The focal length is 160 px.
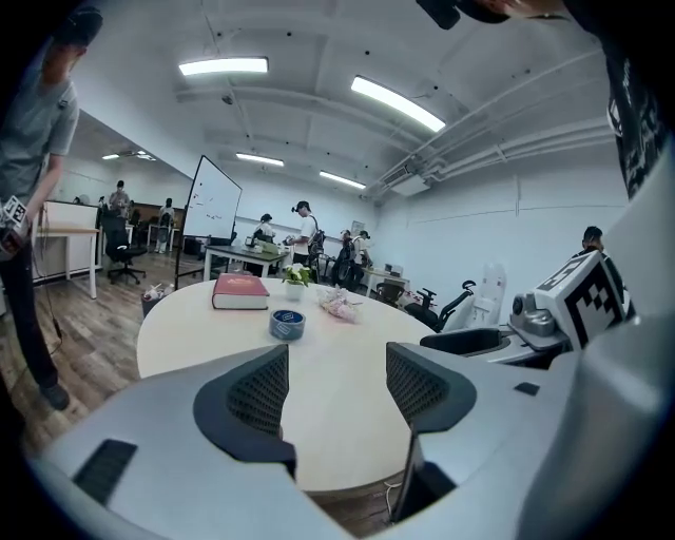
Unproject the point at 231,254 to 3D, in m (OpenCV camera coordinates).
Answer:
(-1.194, -0.168, 1.602)

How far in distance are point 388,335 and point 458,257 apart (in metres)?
2.820

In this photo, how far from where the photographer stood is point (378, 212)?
5741 mm

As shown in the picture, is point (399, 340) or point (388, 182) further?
point (388, 182)

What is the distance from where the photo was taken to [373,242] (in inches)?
222.63

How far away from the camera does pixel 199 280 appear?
2387 mm

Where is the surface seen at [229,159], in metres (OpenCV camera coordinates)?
(-3.441, -3.499, 3.904)

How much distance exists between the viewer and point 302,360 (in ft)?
0.990

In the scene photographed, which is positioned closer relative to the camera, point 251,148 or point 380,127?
point 380,127

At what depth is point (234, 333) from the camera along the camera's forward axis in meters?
0.322

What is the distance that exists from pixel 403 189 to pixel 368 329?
163.05 inches

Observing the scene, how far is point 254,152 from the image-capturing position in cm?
368.5

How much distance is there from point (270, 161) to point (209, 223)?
269.9 centimetres

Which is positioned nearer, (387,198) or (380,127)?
(380,127)

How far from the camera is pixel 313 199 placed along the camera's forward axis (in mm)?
5061

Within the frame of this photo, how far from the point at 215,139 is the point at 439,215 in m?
5.962

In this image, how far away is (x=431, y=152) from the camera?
2.559m
